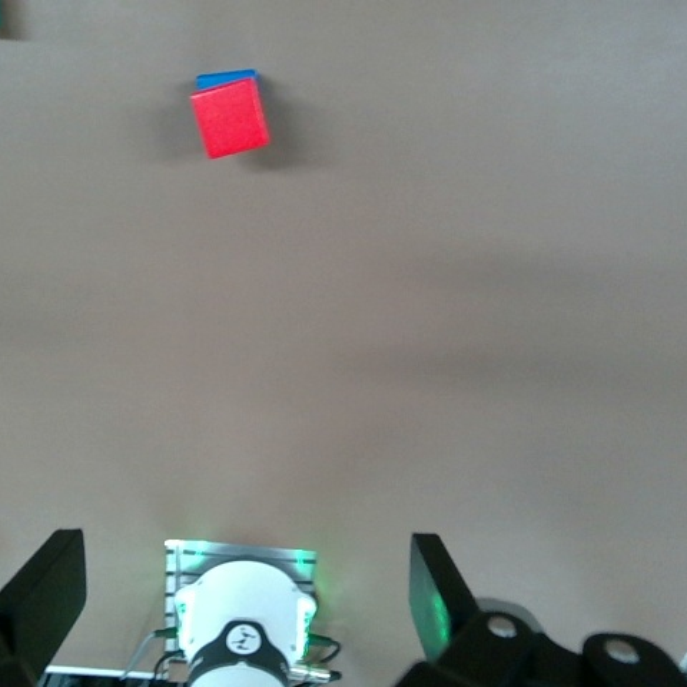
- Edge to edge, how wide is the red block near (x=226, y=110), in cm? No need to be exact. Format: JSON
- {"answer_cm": 5}
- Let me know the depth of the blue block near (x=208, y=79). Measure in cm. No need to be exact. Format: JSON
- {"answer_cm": 45}
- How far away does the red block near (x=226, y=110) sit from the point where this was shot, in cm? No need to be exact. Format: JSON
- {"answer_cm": 42}
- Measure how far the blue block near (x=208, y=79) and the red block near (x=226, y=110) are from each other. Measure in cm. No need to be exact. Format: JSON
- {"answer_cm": 6}
